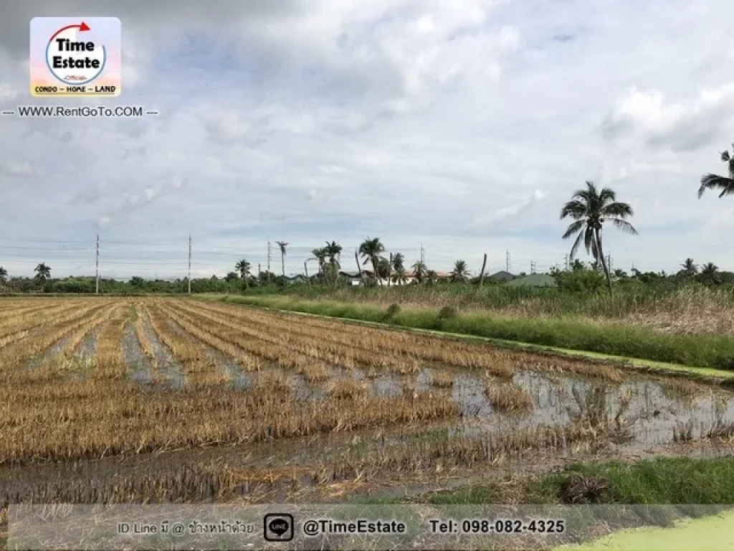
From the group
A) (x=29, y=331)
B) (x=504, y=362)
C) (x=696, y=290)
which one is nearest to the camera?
(x=504, y=362)

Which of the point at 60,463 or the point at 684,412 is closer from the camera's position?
the point at 60,463

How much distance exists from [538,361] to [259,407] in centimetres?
743

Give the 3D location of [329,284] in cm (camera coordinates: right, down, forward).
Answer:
(-373, 89, 5559)

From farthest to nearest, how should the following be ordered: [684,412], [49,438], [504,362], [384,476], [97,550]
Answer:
1. [504,362]
2. [684,412]
3. [49,438]
4. [384,476]
5. [97,550]

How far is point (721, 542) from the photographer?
13.1 ft

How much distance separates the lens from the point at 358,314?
98.3 feet

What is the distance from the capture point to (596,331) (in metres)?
15.8

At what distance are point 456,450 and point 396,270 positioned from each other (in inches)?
2666

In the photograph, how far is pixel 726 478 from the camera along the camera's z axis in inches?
195

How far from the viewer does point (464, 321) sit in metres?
21.2

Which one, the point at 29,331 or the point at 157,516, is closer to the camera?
the point at 157,516

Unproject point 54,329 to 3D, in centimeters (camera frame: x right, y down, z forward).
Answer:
(-1182, 205, 2122)

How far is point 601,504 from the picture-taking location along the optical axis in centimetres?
457

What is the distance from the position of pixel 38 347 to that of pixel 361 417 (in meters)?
11.9

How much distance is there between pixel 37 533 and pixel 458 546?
9.87 feet

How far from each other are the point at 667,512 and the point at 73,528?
4560 mm

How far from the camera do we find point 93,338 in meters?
18.3

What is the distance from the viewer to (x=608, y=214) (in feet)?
85.7

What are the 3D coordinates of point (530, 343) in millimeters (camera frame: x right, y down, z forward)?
(5074, 2108, 17469)

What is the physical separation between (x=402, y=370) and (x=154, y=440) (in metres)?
6.76

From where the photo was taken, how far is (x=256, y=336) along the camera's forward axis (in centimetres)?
1922
